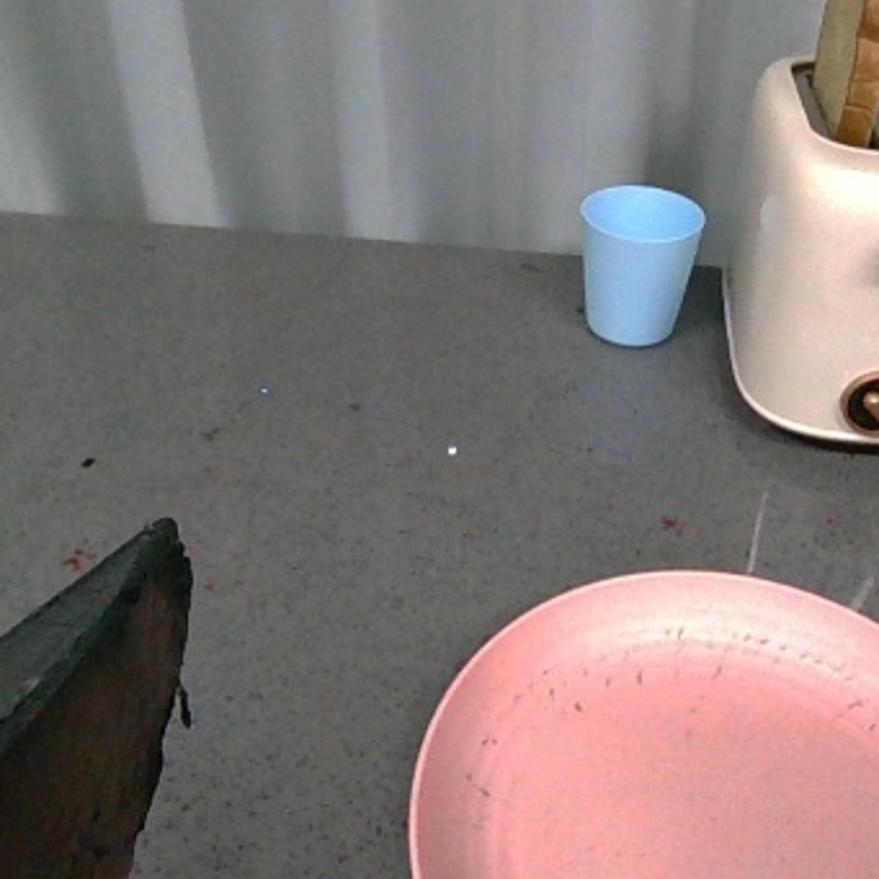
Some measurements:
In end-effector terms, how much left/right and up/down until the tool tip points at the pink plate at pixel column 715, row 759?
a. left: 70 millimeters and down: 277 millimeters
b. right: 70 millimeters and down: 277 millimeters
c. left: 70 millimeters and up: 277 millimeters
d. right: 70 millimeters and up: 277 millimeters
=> b
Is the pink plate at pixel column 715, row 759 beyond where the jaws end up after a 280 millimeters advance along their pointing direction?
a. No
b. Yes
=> a
